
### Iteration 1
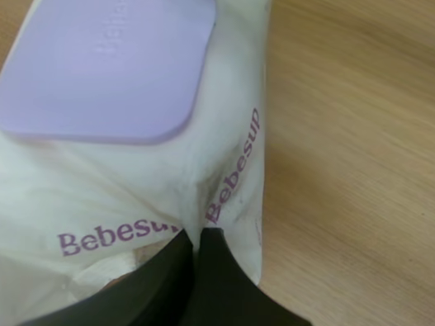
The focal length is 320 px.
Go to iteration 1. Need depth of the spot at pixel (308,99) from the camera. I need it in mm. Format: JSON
{"result_mm": 209}
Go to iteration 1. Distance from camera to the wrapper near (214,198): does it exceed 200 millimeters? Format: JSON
{"result": false}

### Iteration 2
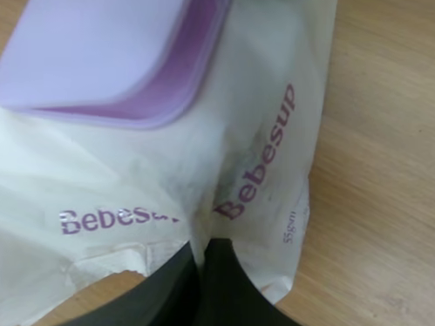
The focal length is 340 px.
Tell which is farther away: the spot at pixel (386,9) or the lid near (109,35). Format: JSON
{"result": "spot at pixel (386,9)"}
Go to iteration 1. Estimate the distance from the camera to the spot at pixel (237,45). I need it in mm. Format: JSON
{"result_mm": 141}
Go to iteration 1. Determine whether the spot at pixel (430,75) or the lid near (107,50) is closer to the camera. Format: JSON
{"result": "lid near (107,50)"}
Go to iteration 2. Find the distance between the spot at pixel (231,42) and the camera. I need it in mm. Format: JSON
{"result_mm": 99}
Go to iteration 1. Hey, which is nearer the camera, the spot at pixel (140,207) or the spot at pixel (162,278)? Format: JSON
{"result": "spot at pixel (162,278)"}
